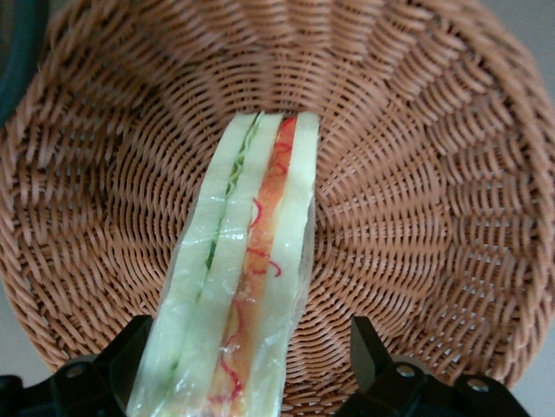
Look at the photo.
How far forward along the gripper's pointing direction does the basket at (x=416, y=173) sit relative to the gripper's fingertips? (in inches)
1.6 in.
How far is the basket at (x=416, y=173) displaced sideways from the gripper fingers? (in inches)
3.6 in right.
